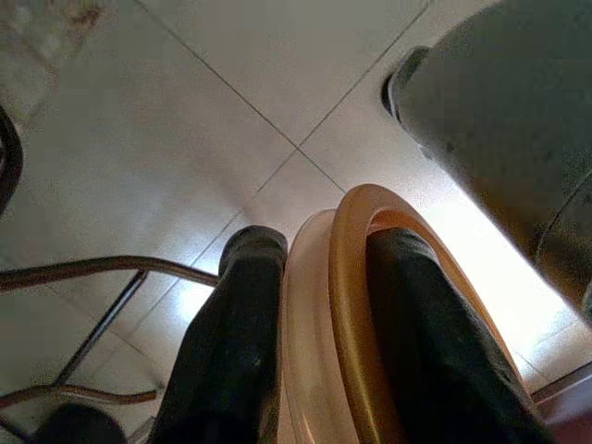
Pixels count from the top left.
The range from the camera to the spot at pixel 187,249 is 0.663 m.
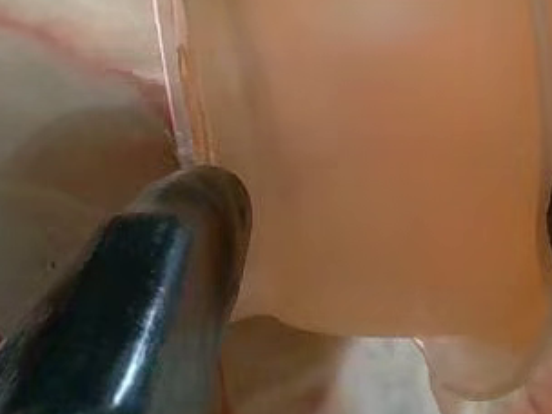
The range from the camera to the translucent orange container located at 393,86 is 0.112 m.
